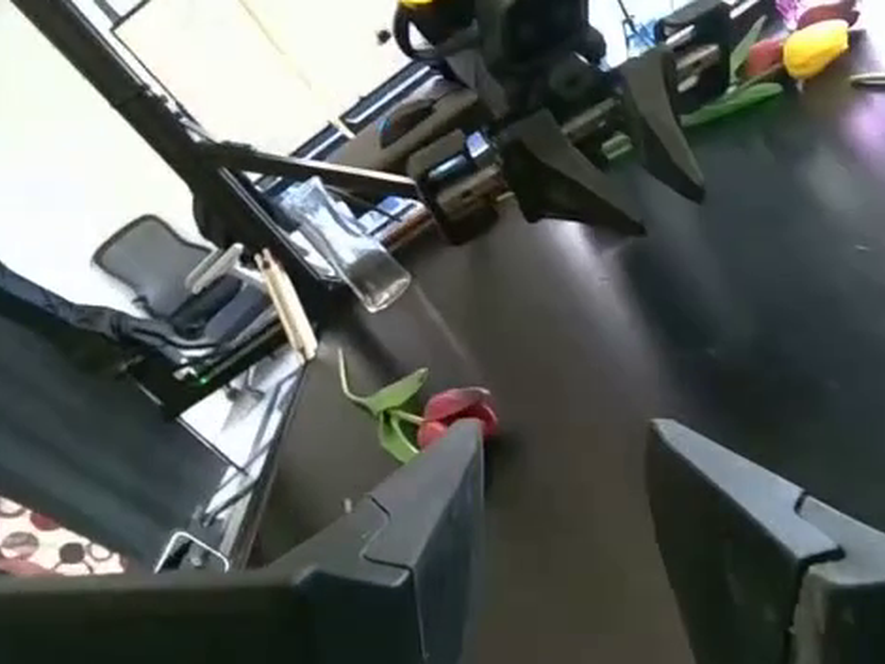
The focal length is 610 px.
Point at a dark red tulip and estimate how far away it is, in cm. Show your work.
Pixel: (459, 404)
Endpoints: (424, 420), (493, 410)
Size in the image = sqrt((493 - 424)^2 + (420 - 410)^2) = 70 px
Physical size ≈ 4.1 cm
Depth = focal length * physical size / size in the image = 610 * 4.1 / 70 = 35.7 cm
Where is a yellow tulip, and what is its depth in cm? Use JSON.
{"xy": [816, 44], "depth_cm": 47.5}
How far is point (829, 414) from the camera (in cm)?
24.8
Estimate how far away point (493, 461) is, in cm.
35.1
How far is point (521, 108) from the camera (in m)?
0.315
